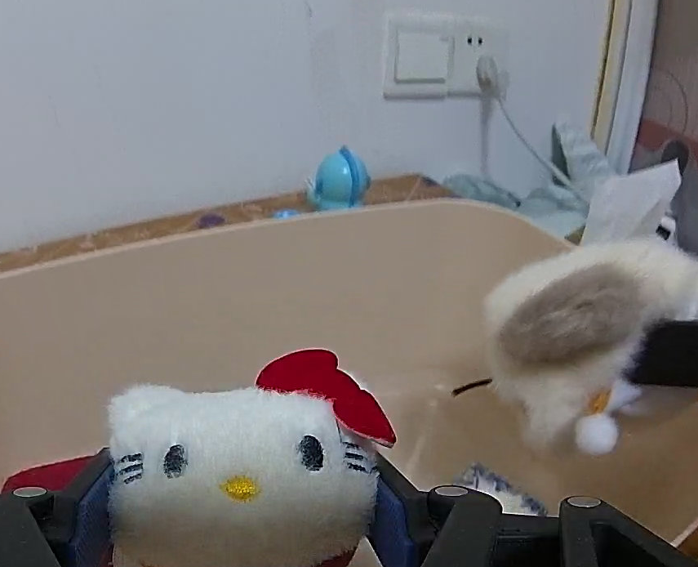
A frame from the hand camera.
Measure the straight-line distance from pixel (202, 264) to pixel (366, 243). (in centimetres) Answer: 8.3 cm
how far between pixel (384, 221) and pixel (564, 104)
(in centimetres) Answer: 59.9 cm
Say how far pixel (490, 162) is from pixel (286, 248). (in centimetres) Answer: 53.1 cm
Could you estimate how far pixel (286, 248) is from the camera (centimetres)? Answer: 27.9 cm
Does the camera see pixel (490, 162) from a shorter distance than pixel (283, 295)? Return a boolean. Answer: false
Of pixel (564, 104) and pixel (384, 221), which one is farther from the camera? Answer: pixel (564, 104)
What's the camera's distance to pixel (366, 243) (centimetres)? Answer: 29.9 cm
